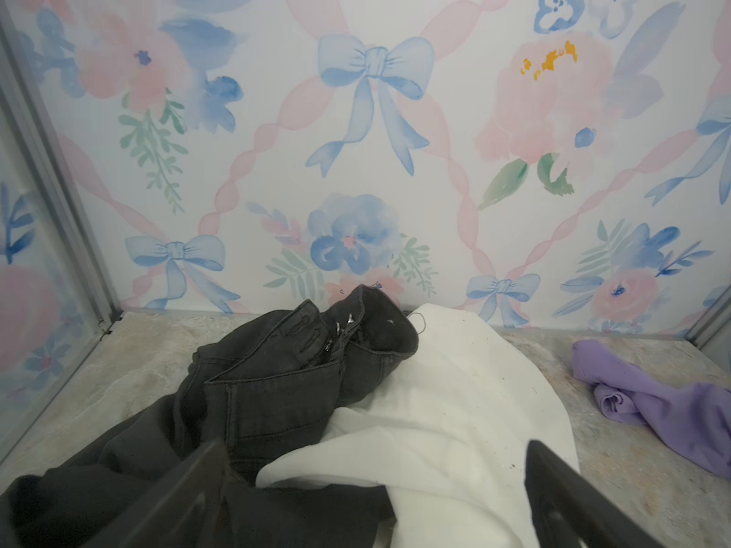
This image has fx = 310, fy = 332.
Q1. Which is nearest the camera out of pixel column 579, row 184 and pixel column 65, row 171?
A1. pixel column 65, row 171

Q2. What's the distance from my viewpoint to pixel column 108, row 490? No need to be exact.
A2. 22 cm

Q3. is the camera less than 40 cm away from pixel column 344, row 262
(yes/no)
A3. no

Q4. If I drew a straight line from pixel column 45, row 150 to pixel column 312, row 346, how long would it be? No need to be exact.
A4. 39 cm

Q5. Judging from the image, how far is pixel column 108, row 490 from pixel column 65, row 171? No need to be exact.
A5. 39 cm

